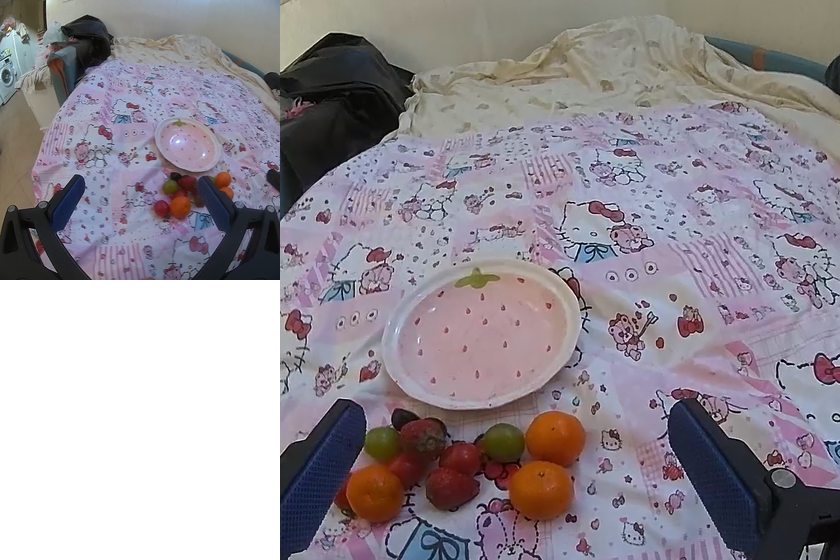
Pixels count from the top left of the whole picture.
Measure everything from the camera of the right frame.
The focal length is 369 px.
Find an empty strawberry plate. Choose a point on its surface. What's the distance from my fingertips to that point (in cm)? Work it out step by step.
Where the fingertips would meet: pixel (520, 399), depth ≈ 12.9 cm
Empty strawberry plate: pixel (481, 335), depth ≈ 38.2 cm
Forward = object depth - fingertip depth = 38.2 - 12.9 = 25.3 cm
Right of the fingertips ≈ -3.8 cm
Down from the fingertips ≈ 0.3 cm
Total distance = sqrt(forward^2 + right^2 + down^2) = sqrt(25.3^2 + (-3.8)^2 + 0.3^2) = 25.6 cm
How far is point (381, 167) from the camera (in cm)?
70.5
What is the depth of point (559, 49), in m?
1.214
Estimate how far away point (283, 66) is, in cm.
119.0
